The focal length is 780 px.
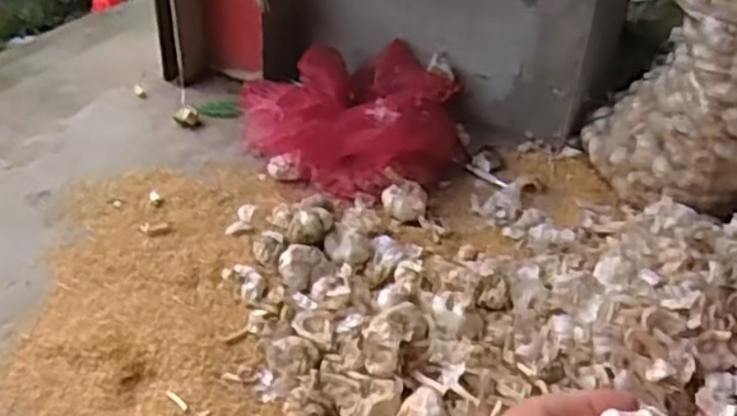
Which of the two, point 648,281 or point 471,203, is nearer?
point 648,281

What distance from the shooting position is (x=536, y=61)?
1.410 metres

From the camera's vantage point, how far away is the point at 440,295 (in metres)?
1.085

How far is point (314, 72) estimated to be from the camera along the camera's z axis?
1.488 metres

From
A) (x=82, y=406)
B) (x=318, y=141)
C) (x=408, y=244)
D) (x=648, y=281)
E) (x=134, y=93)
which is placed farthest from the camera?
(x=134, y=93)

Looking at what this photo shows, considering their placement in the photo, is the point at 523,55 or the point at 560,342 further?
the point at 523,55

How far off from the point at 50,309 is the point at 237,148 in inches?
18.43

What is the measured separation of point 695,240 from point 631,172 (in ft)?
0.744

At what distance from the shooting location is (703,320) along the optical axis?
1002 millimetres

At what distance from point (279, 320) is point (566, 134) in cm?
70.1

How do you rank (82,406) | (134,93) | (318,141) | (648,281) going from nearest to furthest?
1. (82,406)
2. (648,281)
3. (318,141)
4. (134,93)

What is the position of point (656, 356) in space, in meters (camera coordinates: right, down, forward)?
(0.363, 0.187, 0.984)

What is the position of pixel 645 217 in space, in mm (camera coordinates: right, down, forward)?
(425, 15, 1197)

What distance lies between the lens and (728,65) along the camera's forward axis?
1.058 m

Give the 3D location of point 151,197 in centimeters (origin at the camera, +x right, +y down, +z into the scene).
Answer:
(-35.5, -1.8, 127.6)

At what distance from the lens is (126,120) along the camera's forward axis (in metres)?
1.479

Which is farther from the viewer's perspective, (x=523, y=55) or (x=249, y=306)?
(x=523, y=55)

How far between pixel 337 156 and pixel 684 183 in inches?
21.95

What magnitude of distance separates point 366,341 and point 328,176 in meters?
0.398

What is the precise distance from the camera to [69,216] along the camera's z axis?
1.233 metres

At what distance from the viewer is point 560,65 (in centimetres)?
139.2

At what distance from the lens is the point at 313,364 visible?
3.225 ft

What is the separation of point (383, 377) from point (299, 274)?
0.712ft
